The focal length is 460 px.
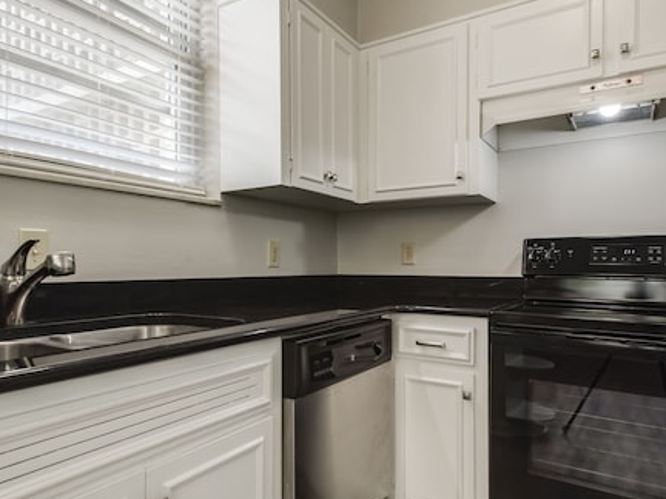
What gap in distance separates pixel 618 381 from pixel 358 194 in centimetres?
137

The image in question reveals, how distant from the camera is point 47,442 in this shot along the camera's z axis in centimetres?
76

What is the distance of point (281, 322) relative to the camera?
1339 millimetres

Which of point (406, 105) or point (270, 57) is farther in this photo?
point (406, 105)

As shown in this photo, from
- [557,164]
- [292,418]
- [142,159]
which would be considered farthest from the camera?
[557,164]

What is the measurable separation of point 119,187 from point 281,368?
0.83 meters

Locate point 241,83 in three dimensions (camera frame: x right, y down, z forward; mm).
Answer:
(-373, -669, 1904)

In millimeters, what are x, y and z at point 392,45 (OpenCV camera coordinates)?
(286, -986, 2289)

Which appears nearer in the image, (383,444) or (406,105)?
(383,444)

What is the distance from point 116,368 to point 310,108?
143cm

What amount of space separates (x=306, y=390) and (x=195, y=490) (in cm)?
41

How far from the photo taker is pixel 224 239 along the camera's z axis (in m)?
1.97

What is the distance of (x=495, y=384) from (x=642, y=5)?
1494 mm

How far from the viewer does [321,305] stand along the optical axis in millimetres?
1901

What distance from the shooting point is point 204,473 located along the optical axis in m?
1.05

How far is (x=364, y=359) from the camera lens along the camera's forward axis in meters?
1.63

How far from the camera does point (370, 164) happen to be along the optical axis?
2.32 meters

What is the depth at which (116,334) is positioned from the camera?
1.42 m

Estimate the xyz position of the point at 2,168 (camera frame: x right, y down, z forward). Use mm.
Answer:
(-901, -218, 1261)

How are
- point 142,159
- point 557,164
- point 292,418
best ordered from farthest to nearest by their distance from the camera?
point 557,164 > point 142,159 > point 292,418

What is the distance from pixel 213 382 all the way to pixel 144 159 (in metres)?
1.02

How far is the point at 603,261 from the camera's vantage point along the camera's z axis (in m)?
1.84

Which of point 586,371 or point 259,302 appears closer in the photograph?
point 586,371
